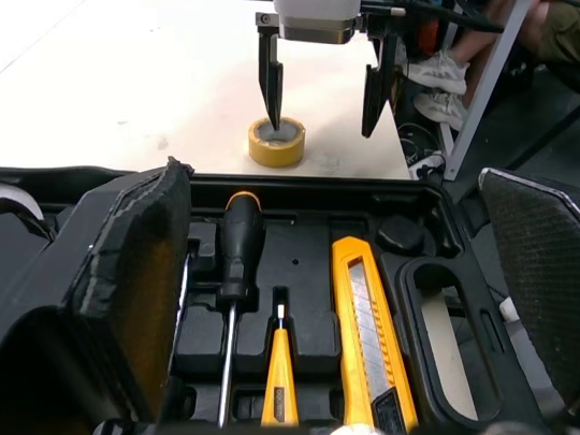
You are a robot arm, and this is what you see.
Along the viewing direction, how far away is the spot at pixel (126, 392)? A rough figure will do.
approx. 7 cm

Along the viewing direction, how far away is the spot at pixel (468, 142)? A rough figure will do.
approx. 133 cm

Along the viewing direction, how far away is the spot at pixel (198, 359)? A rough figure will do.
approx. 20 cm

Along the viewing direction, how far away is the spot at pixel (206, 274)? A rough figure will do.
approx. 24 cm

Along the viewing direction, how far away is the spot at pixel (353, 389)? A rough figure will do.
approx. 19 cm

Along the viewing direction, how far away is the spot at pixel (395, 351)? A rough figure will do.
approx. 20 cm

